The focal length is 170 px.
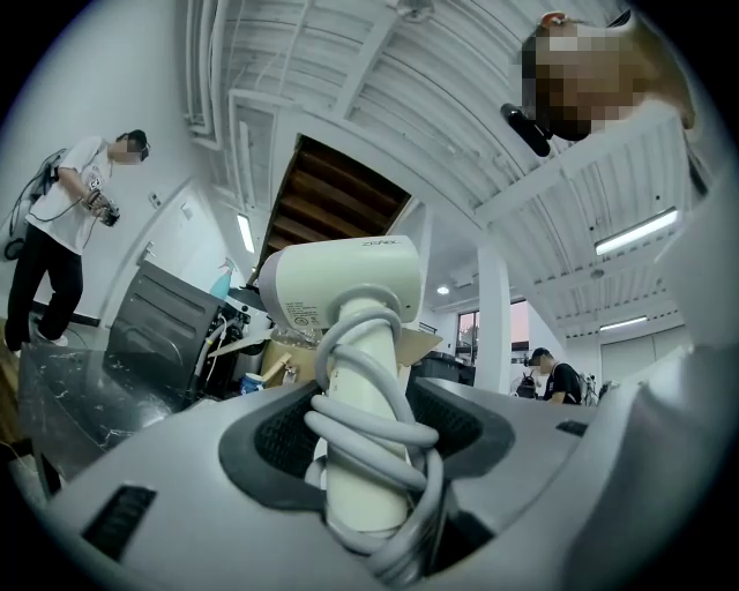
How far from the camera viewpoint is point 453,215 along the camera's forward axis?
63.50 inches

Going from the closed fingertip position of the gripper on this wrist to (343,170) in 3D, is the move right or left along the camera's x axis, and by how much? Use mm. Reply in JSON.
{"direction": "left", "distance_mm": 255}

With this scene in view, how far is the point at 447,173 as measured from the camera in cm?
147.3

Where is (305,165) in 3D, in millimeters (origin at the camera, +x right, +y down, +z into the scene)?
(-653, -1355, 1520)

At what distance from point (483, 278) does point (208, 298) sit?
221.8 cm

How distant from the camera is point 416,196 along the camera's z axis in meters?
1.56

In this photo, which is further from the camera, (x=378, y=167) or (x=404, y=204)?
(x=404, y=204)

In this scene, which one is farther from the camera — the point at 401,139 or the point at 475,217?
the point at 475,217

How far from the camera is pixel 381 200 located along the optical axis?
68.79 inches

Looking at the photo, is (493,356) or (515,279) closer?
(493,356)

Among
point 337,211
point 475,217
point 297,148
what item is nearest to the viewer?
point 297,148

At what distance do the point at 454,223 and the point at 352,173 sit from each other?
3.909 feet

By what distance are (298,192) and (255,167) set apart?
0.83 m

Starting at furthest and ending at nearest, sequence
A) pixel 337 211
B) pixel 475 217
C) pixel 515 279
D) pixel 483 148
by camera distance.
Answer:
pixel 515 279, pixel 337 211, pixel 475 217, pixel 483 148

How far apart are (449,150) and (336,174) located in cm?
110.7

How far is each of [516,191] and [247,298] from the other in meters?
2.69

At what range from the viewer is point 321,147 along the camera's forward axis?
1.47 m

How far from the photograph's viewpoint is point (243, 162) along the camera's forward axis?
1459 millimetres

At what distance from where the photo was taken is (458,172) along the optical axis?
4.650 ft

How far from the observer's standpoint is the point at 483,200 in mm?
1594

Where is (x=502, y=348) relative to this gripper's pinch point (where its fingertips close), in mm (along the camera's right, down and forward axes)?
(1127, 394, 1113)

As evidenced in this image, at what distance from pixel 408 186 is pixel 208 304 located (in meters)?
1.75

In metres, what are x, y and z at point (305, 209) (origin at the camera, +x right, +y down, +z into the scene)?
(-0.696, -0.954, 1.767)

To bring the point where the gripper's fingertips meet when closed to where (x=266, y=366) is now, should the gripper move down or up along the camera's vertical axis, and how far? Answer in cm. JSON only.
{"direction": "down", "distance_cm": 21.1}

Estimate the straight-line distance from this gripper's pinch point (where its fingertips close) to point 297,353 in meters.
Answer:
0.57

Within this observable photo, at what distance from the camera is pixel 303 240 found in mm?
2005

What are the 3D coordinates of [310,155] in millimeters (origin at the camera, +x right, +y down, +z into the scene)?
(-575, -1392, 1412)
